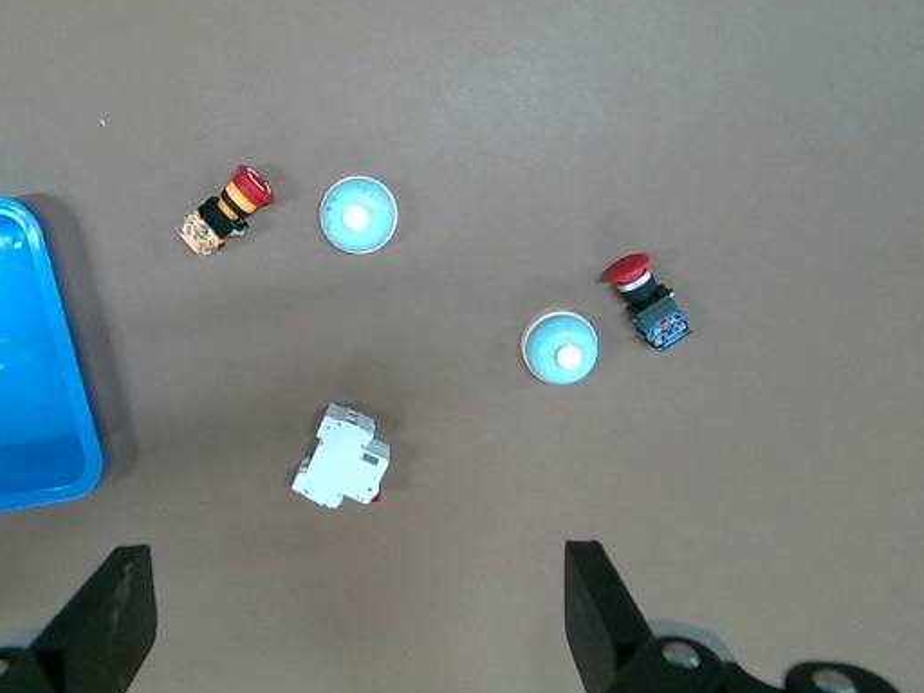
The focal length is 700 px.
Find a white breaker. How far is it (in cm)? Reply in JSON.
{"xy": [347, 466], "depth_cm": 59.2}
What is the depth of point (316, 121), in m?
0.574
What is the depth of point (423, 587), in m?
0.650
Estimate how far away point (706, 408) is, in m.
0.617
